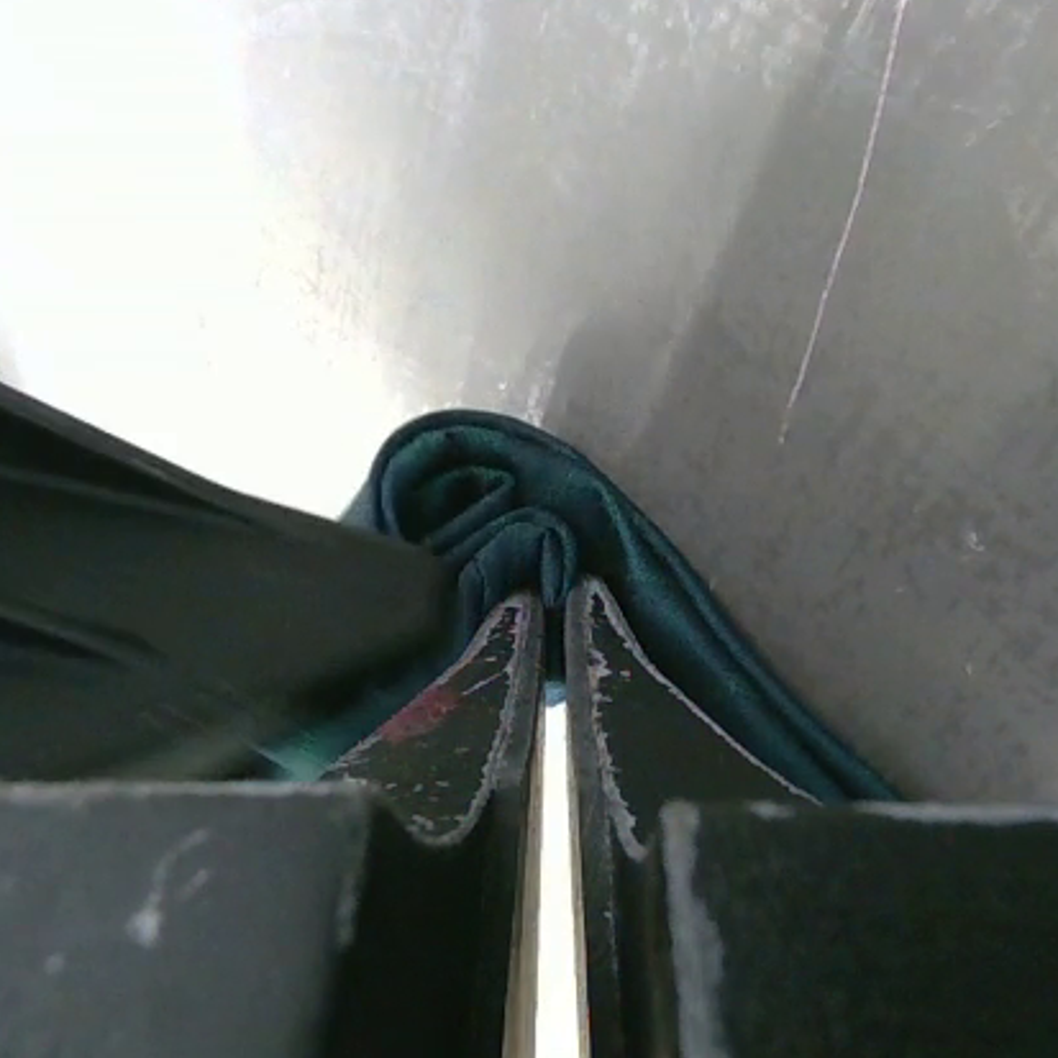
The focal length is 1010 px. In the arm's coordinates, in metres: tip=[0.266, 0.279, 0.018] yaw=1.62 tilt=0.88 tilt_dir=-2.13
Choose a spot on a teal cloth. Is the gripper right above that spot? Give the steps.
Teal cloth: at (511, 493)
Where the gripper would land: (594, 581)
Offset right in the image ~ -0.006 m
Offset up in the image ~ 0.016 m
Image right, in the arm's axes = (cos(yaw), sin(yaw)) = (cos(1.62), sin(1.62)) = (-0.049, 0.999)
Image up, in the arm's axes = (-sin(yaw), cos(yaw)) = (-0.999, -0.049)
Move = offset right * image right + offset up * image up = -0.006 * (-0.049, 0.999) + 0.016 * (-0.999, -0.049) = (-0.016, -0.007) m
Goal = tip + move = (0.266, 0.279) + (-0.016, -0.007) = (0.250, 0.272) m
Length of the move = sqrt((-0.016)**2 + (-0.007)**2) = 0.017 m
Lined up (within 0.02 m)? 0.017 < 0.02, so yes
